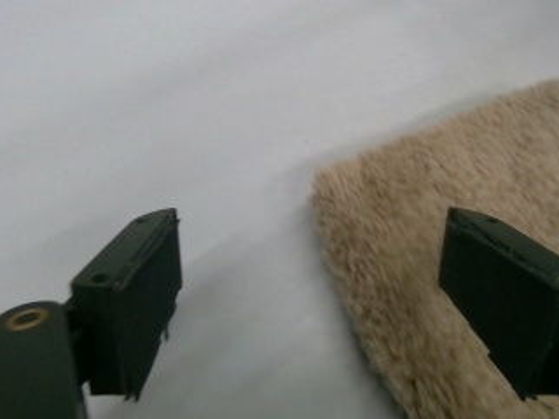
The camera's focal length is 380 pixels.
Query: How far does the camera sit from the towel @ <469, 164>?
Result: Approximately 138 mm.
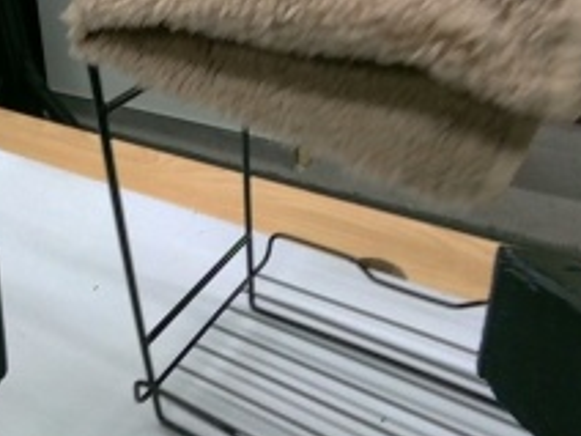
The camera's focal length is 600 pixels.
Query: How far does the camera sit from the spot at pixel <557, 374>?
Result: Approximately 89 mm.
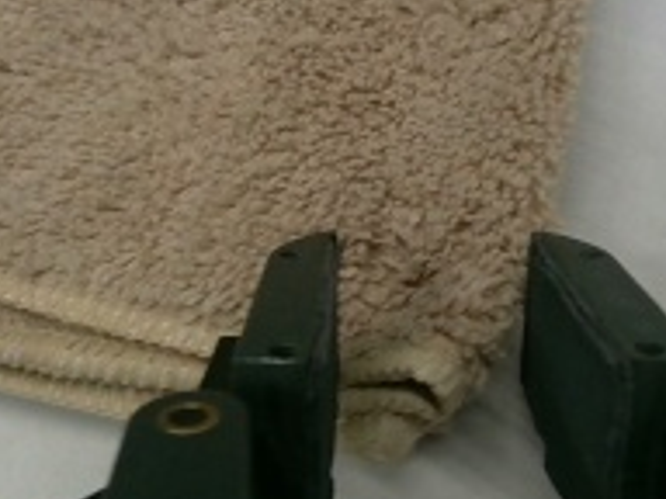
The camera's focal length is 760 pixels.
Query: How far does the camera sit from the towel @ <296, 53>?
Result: Approximately 125 mm.
